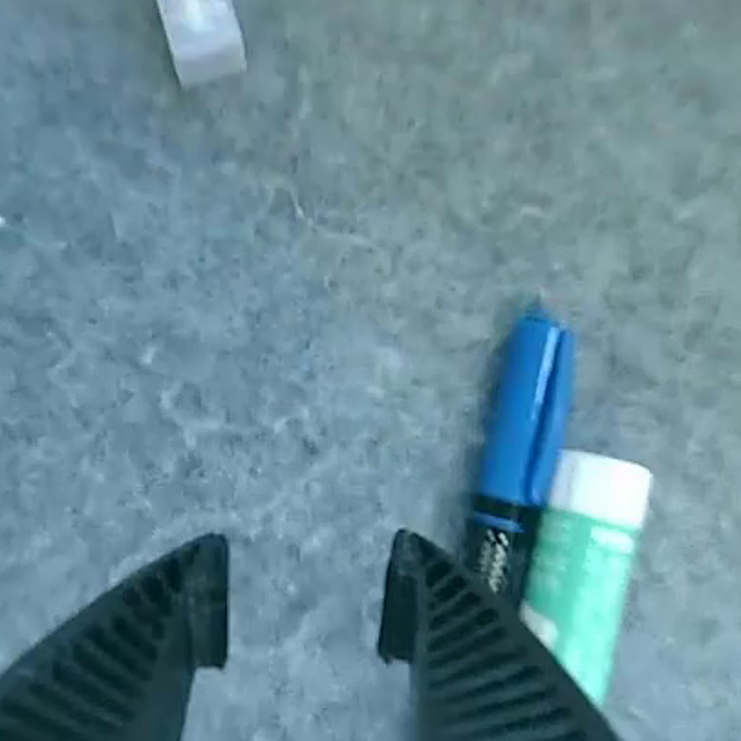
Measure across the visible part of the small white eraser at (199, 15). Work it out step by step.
Actual span ~ 1.6 cm
Edge pixels: (164, 26), (232, 6)
Span in the image = sqrt((232 - 164)**2 + (26 - 6)**2) = 71 px
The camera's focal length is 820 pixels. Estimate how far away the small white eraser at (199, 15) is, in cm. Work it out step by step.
Distance from the camera = focal length * actual span / span in the image = 820 * 1.6 / 71 = 18.5 cm
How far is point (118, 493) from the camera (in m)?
0.184
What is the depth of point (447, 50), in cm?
19.2
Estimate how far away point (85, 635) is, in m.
0.104
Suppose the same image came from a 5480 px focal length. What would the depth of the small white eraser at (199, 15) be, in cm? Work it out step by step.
Distance from the camera = focal length * actual span / span in the image = 5480 * 1.6 / 71 = 123.5 cm
